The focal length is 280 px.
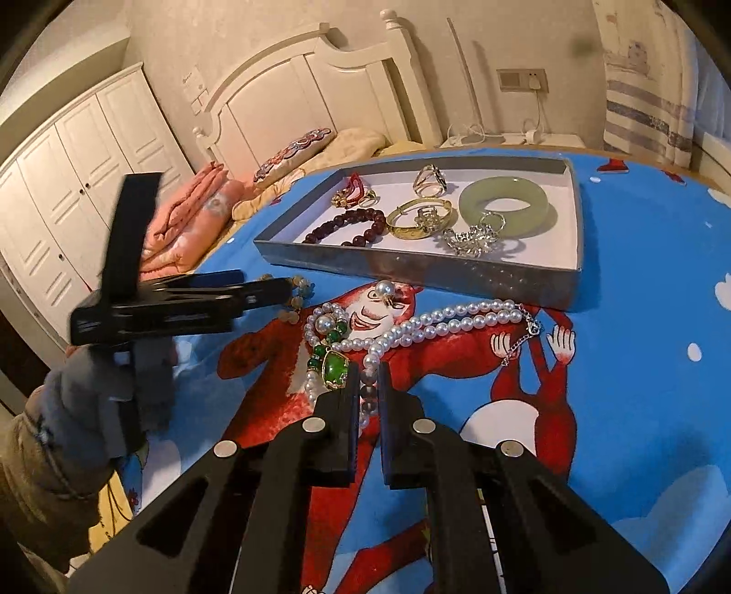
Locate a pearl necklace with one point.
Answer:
(452,320)

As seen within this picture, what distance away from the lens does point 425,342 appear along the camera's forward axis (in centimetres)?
15.9

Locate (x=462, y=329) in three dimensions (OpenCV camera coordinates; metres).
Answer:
(0.054, 0.016, 0.154)

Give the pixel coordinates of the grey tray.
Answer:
[425, 267]

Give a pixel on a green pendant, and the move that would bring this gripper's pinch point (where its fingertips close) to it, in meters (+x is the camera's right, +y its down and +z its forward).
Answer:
(335, 369), offset (-0.019, 0.001, 0.023)

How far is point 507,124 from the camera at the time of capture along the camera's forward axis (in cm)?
76.8

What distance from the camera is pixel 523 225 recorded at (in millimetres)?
181

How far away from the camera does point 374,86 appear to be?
0.842 meters

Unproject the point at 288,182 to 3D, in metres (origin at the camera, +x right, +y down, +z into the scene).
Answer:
(-0.269, -0.406, 0.877)

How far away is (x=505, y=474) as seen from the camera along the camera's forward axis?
55 mm

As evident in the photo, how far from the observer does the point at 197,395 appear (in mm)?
194

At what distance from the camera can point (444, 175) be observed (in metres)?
0.286

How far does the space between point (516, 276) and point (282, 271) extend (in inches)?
8.55

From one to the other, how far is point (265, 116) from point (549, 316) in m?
1.523

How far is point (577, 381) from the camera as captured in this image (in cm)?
10.7

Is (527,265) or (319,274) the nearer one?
(527,265)

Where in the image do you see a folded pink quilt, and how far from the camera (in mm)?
(183, 224), 906 mm

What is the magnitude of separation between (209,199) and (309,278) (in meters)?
1.075

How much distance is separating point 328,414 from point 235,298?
0.094 meters

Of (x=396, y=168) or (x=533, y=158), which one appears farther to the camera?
(x=396, y=168)

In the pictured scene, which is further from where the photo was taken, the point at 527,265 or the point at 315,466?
the point at 527,265
